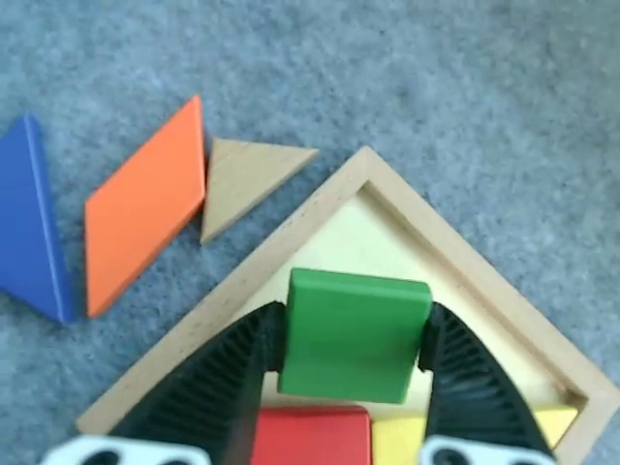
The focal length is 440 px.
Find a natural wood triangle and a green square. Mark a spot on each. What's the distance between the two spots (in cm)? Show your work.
Natural wood triangle: pixel (246, 170), depth ≈ 13.9 cm
Green square: pixel (356, 325), depth ≈ 11.1 cm
Gap in the image plane ≈ 5.4 cm
Depth gap = 13.9 - 11.1 = 2.8 cm
Total distance = sqrt(gap in the image plane^2 + depth gap^2) = sqrt(5.4^2 + 2.8^2) = 6.1 cm
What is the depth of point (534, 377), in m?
0.147
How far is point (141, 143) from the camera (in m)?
0.145
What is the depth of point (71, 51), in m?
0.147
